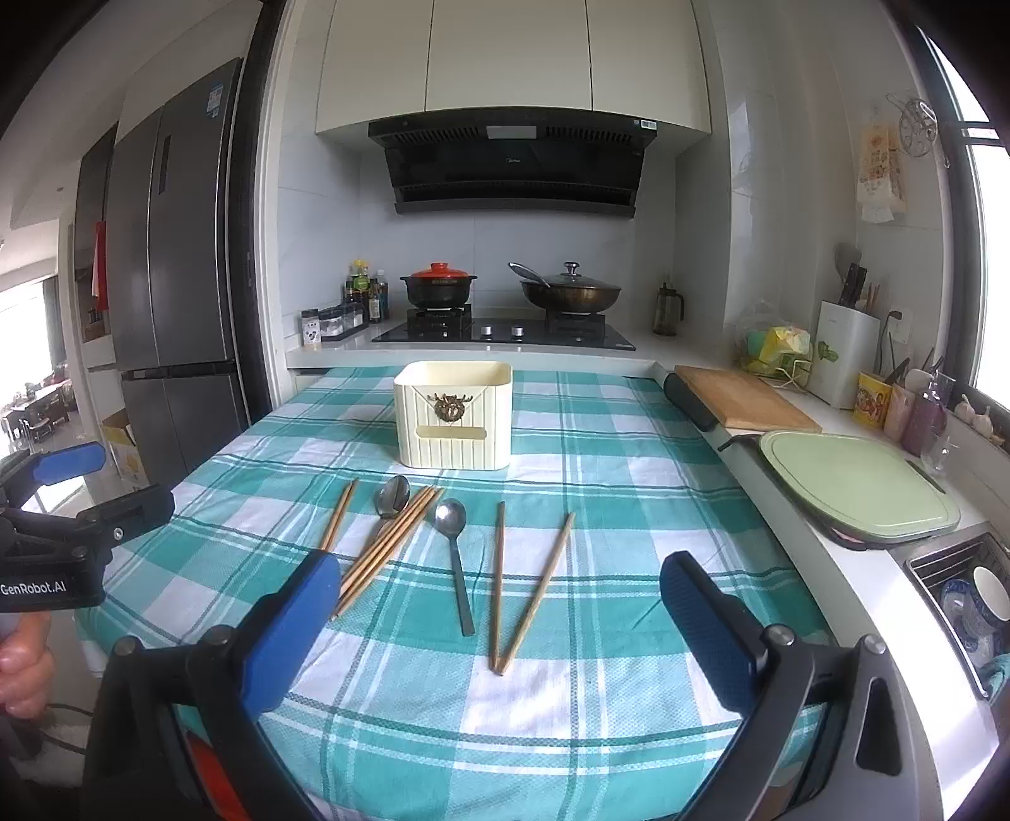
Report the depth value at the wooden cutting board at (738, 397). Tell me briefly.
Maybe 62.3 centimeters.

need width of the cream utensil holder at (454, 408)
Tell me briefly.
The cream utensil holder at (454, 408): about 15.8 centimeters.

